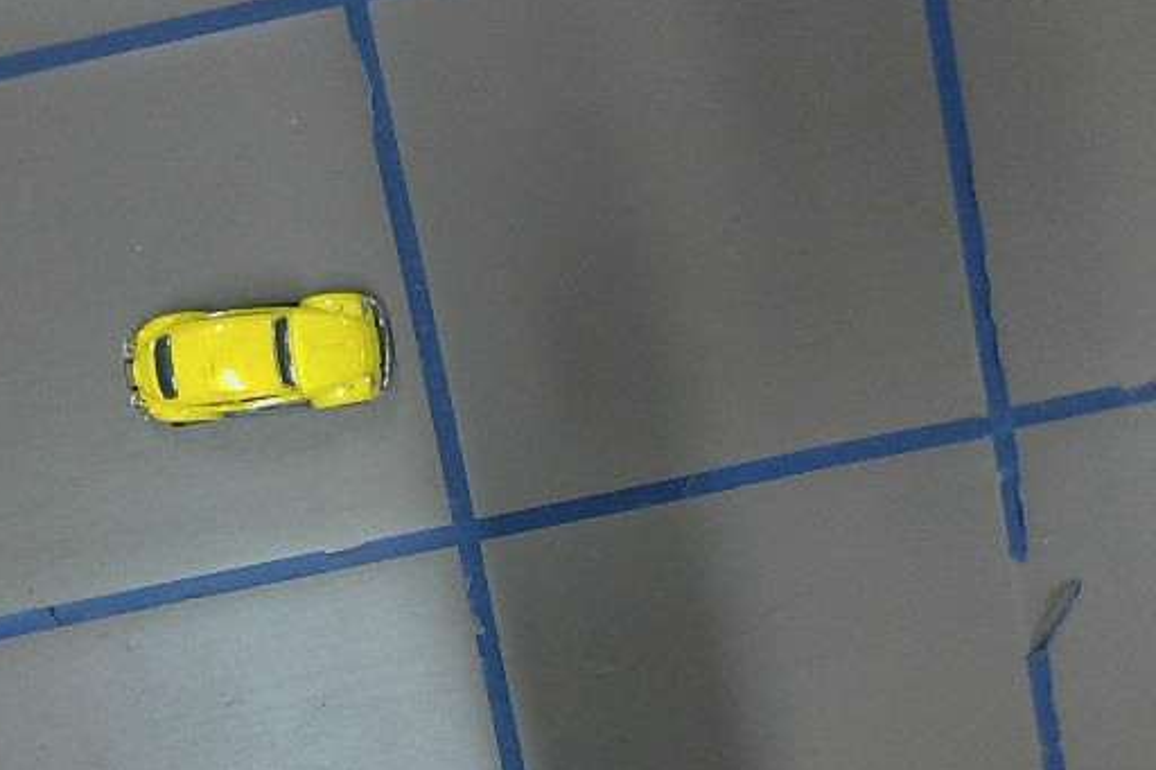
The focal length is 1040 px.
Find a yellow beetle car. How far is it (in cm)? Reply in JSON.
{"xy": [321, 353], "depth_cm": 43.3}
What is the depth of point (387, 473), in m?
0.466
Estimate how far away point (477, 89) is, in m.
0.449
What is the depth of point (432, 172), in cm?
45.3
